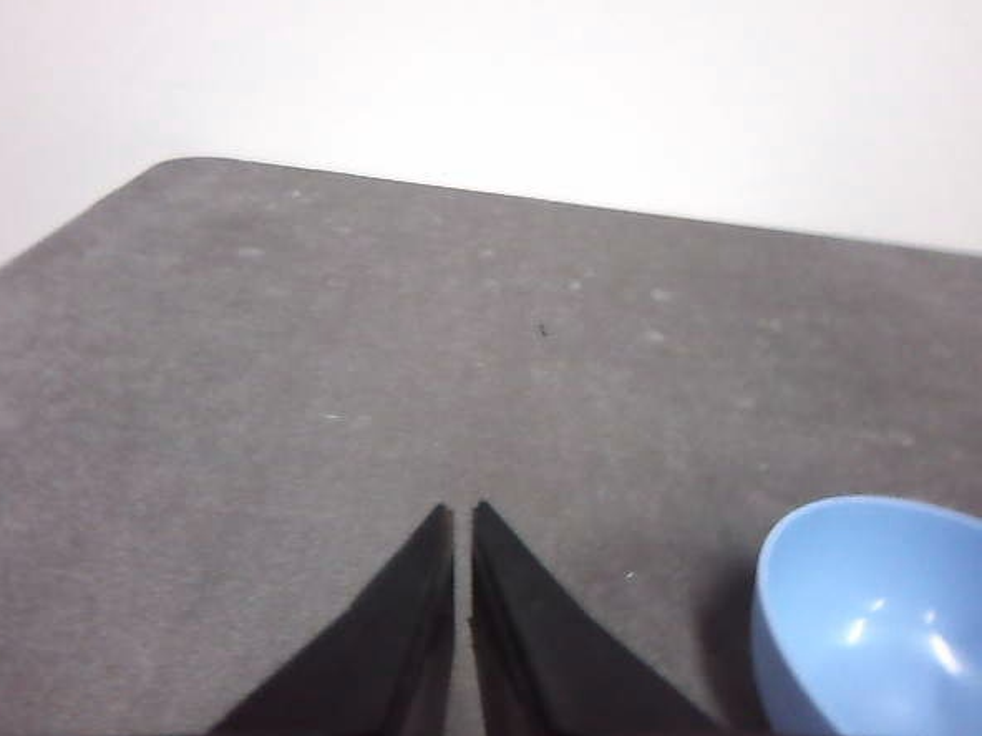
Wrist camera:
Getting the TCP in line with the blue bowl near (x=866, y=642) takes 15 centimeters right and 13 centimeters down.
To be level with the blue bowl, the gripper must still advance 12 centimeters.
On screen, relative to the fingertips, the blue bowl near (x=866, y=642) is lower.
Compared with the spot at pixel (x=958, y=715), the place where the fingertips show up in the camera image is higher.
